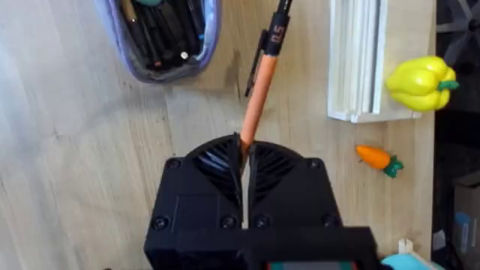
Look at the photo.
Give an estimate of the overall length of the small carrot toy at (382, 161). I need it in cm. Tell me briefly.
End to end, the small carrot toy at (382, 161) spans about 7.1 cm.

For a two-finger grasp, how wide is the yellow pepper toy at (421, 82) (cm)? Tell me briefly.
The span of the yellow pepper toy at (421, 82) from edge to edge is 6.6 cm.

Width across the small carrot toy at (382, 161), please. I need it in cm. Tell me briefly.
To grasp the small carrot toy at (382, 161), the gripper must open about 2.8 cm.

